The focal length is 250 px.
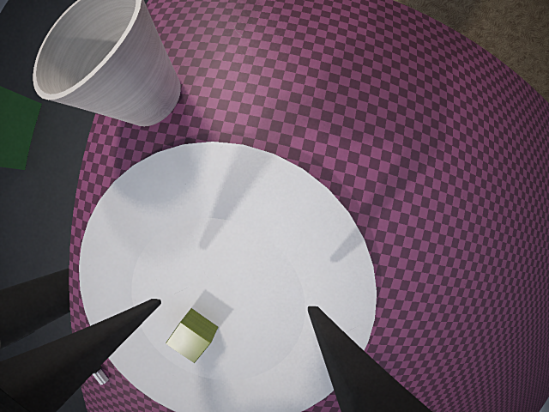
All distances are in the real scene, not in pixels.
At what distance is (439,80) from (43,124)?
6.673 feet

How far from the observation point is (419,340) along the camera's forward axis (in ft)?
0.582

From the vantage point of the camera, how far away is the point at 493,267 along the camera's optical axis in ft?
0.581

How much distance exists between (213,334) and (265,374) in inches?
2.42

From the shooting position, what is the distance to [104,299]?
166 mm

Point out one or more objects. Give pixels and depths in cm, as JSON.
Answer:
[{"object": "cube", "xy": [192, 336], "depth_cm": 14.7}, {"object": "cup", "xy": [122, 75], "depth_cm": 9.6}, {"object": "plate", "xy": [228, 269], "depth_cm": 17.3}]

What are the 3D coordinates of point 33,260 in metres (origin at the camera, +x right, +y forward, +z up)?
(-1.686, 1.125, -0.382)

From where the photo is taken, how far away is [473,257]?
0.580ft

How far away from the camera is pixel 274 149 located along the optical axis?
0.577ft

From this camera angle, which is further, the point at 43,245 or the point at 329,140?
the point at 43,245

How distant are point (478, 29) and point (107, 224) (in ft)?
2.115

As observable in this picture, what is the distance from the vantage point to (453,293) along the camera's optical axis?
6.97 inches

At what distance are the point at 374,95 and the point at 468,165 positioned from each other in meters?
0.110

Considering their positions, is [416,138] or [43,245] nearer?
[416,138]

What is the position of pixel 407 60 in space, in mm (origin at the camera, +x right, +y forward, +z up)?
(120, 175, 131)

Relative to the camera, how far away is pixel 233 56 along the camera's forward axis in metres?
0.175

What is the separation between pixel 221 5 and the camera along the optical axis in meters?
0.174
